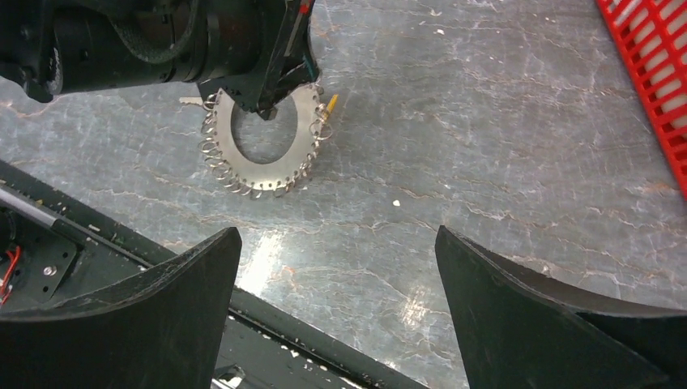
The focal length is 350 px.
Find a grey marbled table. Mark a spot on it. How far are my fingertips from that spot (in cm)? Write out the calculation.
Where the fingertips would meet: pixel (337, 236), depth ≈ 14.9 cm
Grey marbled table: pixel (485, 162), depth ≈ 36.3 cm
Forward = object depth - fingertip depth = 36.3 - 14.9 = 21.4 cm
Right of the fingertips ≈ 15.2 cm
Down from the fingertips ≈ -5.2 cm
Total distance = √(forward² + right² + down²) = √(21.4² + 15.2² + (-5.2)²) = 26.8 cm
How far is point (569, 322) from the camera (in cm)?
6.3
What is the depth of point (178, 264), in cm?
10.2
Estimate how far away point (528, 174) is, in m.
0.357
